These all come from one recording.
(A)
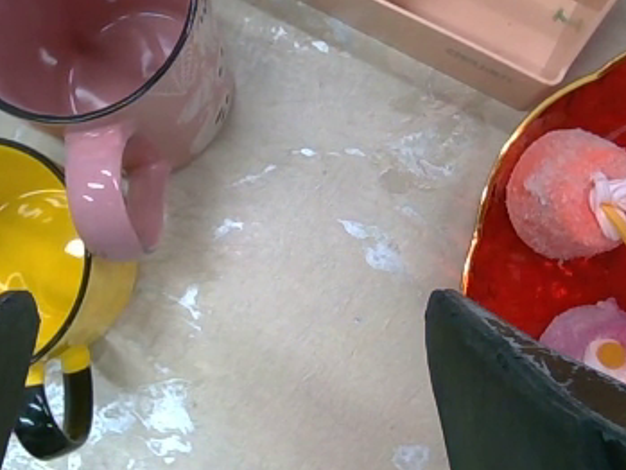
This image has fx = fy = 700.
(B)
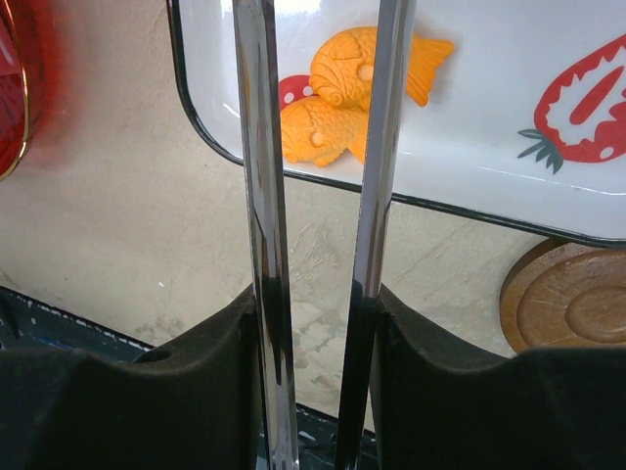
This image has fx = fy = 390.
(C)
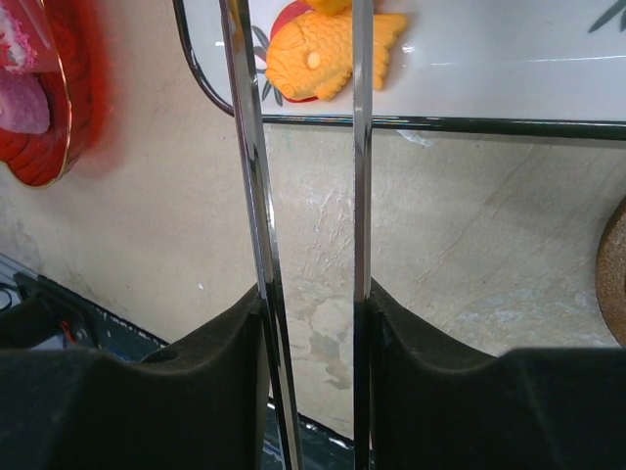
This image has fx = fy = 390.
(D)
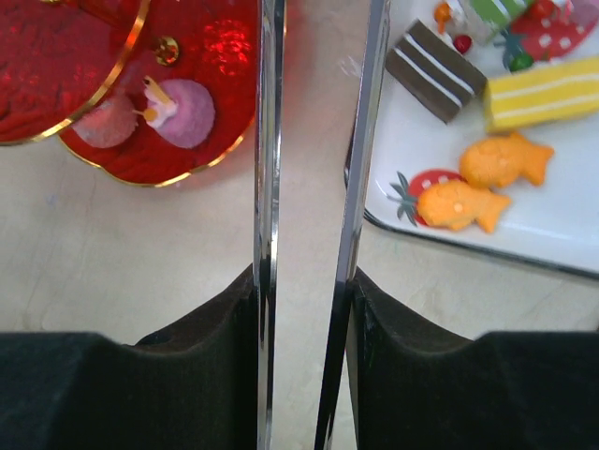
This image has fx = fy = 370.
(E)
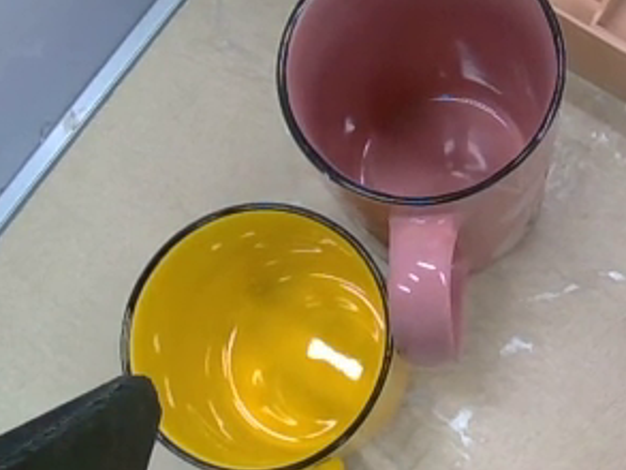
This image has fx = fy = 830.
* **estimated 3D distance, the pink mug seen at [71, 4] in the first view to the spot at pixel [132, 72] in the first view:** 5.0 cm
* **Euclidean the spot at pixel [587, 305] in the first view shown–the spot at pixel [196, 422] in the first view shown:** 18.3 cm
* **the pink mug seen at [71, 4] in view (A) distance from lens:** 28.3 cm
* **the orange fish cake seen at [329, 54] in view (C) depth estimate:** 15.7 cm
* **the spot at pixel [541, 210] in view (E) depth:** 34.6 cm
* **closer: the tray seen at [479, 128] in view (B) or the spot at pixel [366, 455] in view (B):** the tray seen at [479, 128] in view (B)
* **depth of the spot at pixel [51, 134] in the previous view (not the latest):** 18.7 cm
